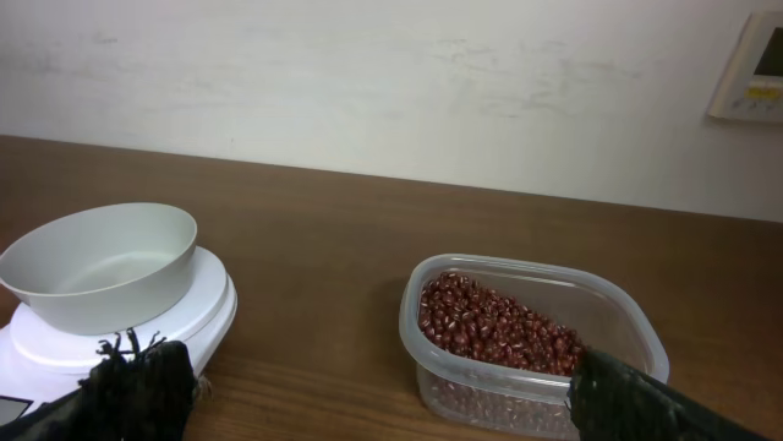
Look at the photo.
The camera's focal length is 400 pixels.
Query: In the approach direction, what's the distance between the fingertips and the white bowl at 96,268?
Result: 0.20 meters more.
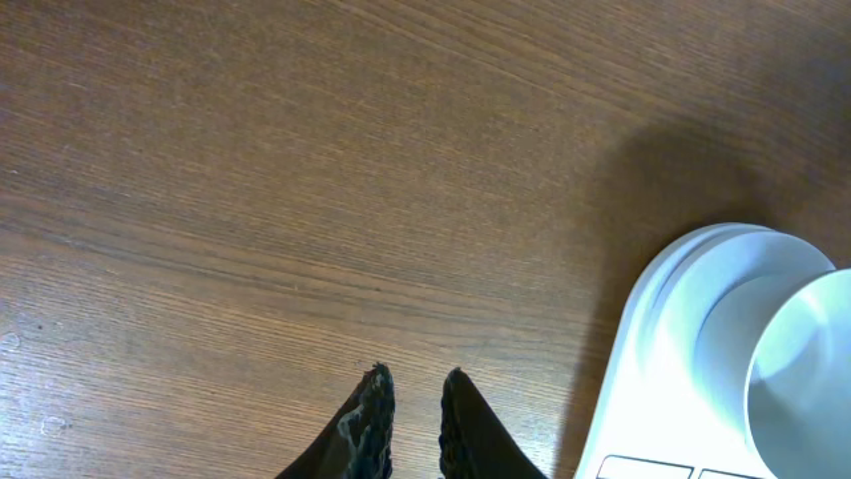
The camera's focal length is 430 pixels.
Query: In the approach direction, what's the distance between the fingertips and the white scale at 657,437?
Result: 0.12 meters more.
